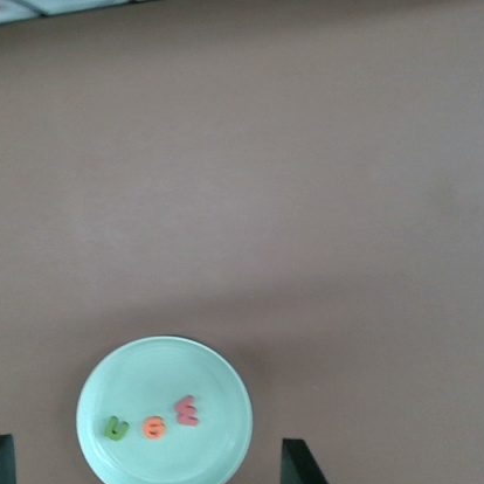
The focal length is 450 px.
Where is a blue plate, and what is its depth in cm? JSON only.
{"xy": [164, 408], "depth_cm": 53.6}
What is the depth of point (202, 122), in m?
0.520
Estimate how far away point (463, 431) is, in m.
0.541
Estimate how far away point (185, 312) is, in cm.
53.3
